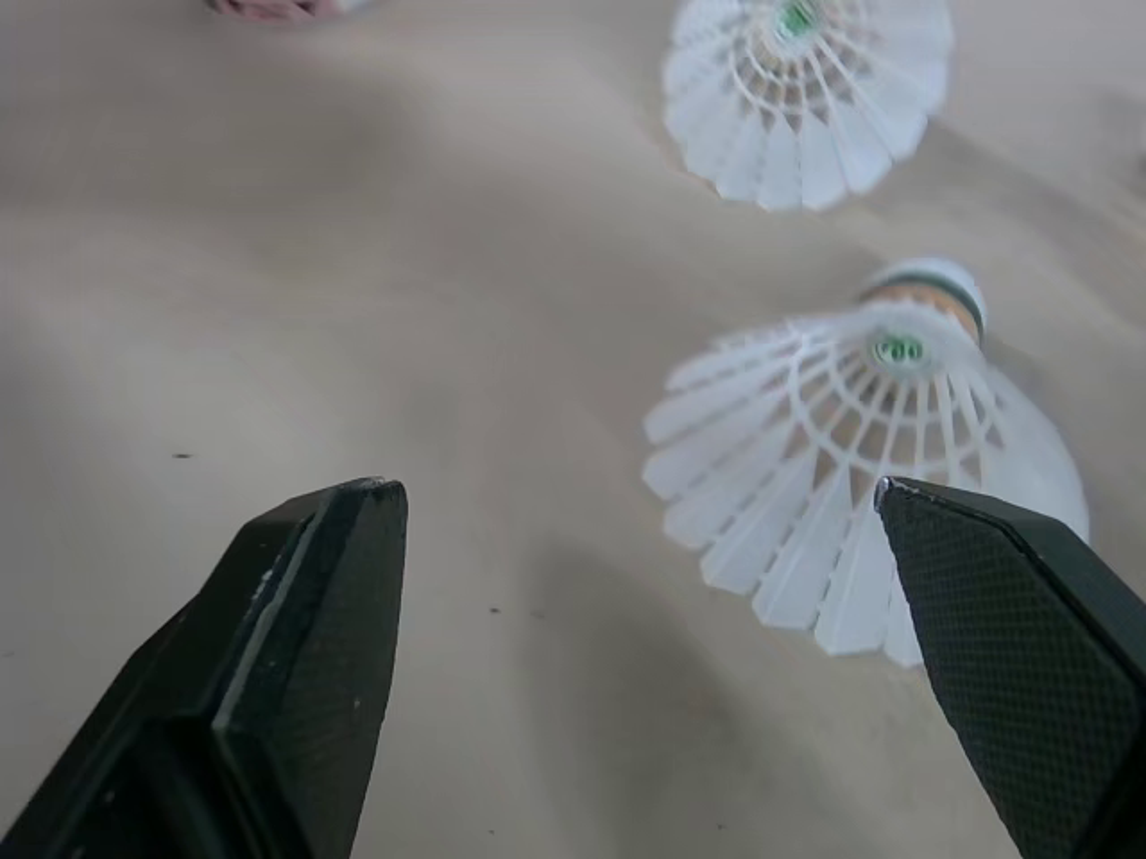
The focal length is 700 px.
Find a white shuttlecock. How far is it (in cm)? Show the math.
Pixel: (797, 99)
Edges: (667, 104), (940, 104)
Size in the image = 940 - 667 = 273 px
Actual size ~ 7.1 cm
Distance from the camera = focal length * actual size / size in the image = 700 * 7.1 / 273 = 18.2 cm
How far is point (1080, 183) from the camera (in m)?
0.192
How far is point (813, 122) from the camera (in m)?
0.190
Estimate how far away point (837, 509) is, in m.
0.132
